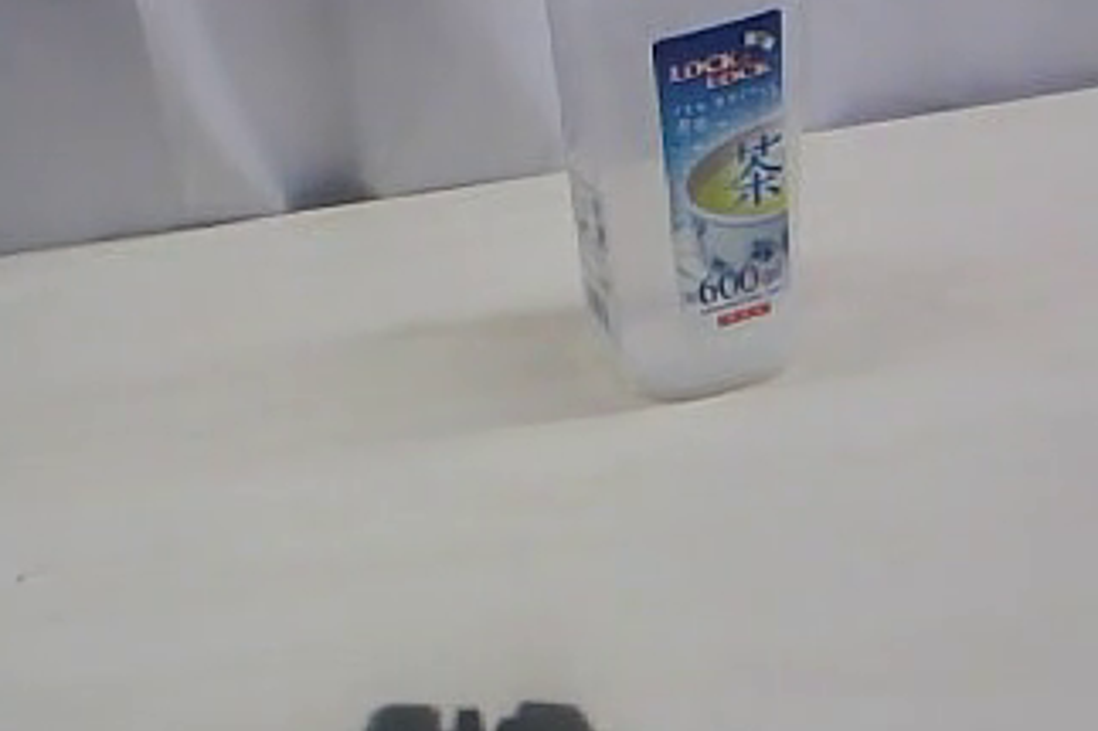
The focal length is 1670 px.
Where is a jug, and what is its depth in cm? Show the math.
Position in the image: (684, 96)
Edge pixels: (559, 86), (800, 86)
Size in the image = 800 − 559 = 241 px
Real size ≈ 6.9 cm
Depth = focal length × real size ÷ size in the image = 1670 × 6.9 ÷ 241 = 47.8 cm
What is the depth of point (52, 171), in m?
0.659
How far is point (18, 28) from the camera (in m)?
0.626
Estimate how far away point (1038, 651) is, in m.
0.405
